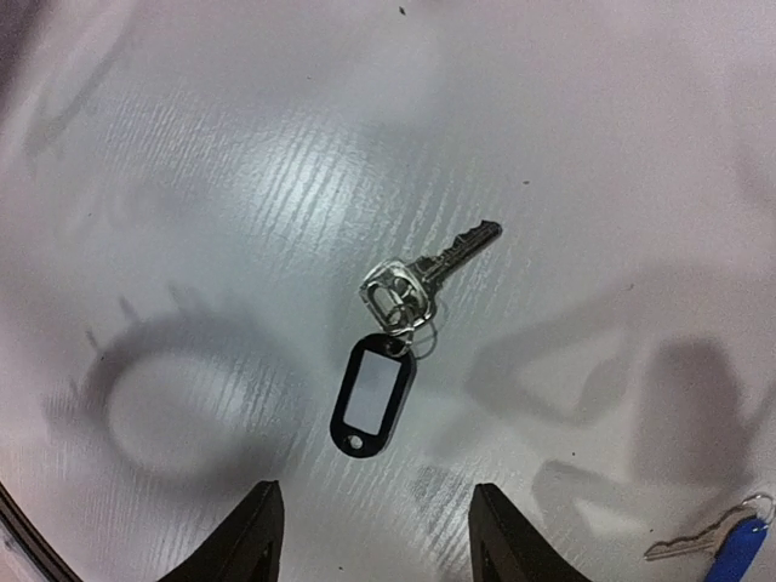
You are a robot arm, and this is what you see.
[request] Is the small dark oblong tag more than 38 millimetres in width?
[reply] No.
